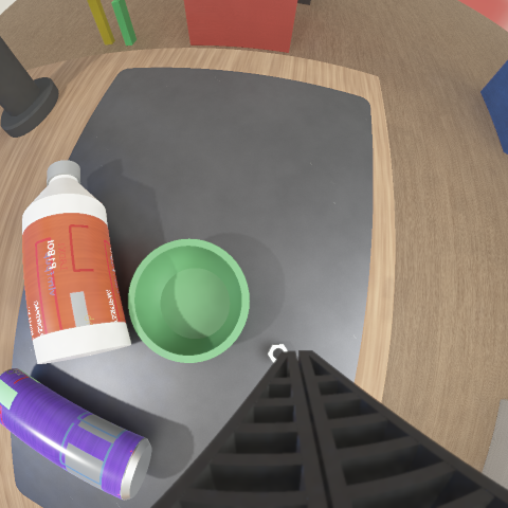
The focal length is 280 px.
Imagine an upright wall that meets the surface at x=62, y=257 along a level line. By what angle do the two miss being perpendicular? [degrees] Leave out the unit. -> 29
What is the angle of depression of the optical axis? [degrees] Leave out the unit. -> 76
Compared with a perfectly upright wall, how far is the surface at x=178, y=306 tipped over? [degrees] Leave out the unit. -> 90
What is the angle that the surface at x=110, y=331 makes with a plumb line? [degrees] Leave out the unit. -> 22
